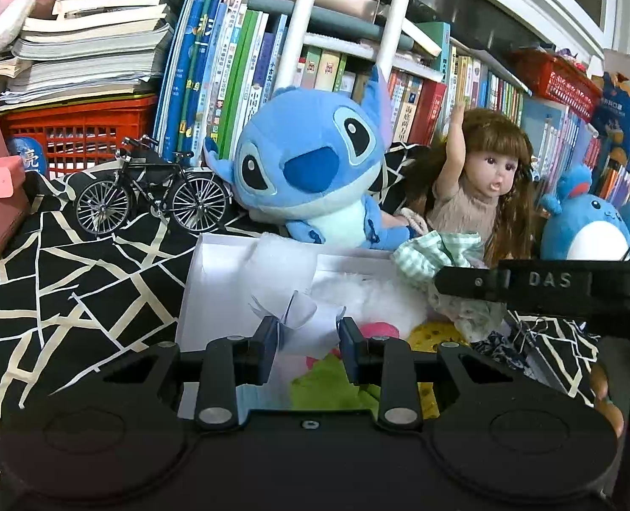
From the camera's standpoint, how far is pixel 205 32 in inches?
10.23

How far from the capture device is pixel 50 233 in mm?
257

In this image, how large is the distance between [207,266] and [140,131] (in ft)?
0.57

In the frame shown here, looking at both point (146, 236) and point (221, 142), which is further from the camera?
point (221, 142)

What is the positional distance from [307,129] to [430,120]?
23.0 centimetres

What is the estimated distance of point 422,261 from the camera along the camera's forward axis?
0.680ft

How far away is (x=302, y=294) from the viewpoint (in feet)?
0.53

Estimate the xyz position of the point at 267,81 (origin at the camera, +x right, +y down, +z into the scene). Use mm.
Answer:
(-56, -207, 332)

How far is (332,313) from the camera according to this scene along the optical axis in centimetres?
15.5

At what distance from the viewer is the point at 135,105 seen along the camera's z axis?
25.8 cm

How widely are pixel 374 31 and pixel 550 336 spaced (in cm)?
44.5

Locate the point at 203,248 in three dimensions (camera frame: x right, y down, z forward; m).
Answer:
(-0.100, -0.006, 0.272)

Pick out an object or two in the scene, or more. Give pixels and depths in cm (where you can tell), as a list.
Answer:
- white box (210, 277): 27.0 cm
- blue round plush (588, 231)
- blue Stitch plush (308, 167): 25.3 cm
- long-haired doll (478, 180): 33.7 cm
- red crate (75, 129): 26.0 cm
- model bicycle (151, 193): 30.6 cm

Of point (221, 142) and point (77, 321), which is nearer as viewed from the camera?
point (77, 321)

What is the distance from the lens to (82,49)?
0.21 m

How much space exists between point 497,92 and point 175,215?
0.55 m

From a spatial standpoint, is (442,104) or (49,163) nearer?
(49,163)

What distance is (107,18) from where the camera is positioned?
202mm
